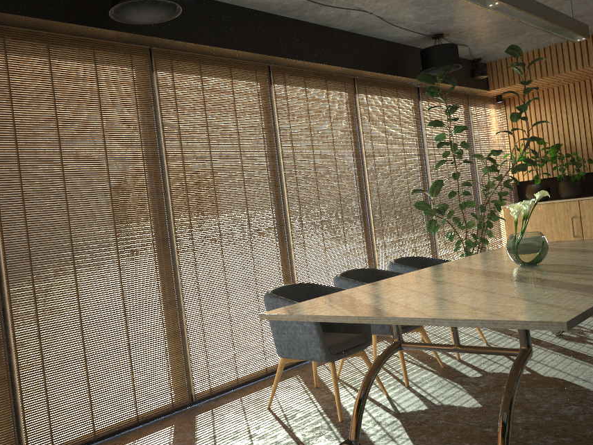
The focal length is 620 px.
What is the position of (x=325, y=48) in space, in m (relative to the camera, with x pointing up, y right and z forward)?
(1.85, 0.31, 6.59)

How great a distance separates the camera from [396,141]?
26.0 ft

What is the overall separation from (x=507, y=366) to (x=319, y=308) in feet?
8.07

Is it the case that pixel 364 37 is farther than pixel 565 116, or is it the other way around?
pixel 565 116

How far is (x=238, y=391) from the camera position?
5.50 metres

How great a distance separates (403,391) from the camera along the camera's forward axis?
196 inches

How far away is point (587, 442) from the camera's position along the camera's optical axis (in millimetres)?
3617

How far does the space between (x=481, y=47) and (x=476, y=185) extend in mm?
2107

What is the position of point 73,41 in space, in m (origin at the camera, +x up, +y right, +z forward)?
(1.39, -1.70, 4.65)

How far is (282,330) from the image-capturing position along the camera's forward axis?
4.74 metres

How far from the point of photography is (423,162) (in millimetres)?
8391

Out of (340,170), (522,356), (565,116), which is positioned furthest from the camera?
(565,116)

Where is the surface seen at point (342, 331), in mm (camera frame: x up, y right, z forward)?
(-891, 376, 5053)

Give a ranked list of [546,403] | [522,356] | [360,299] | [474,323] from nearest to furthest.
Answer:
[474,323] < [522,356] < [360,299] < [546,403]

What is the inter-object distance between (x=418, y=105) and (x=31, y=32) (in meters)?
5.38

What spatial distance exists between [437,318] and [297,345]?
1842 mm

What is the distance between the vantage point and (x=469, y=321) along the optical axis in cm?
288

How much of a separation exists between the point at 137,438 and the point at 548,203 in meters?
7.43

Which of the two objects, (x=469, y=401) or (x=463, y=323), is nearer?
(x=463, y=323)

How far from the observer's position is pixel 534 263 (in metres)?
4.58

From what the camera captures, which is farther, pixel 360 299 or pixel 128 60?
pixel 128 60

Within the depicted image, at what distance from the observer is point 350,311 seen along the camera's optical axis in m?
3.49

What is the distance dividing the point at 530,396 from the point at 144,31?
4035mm
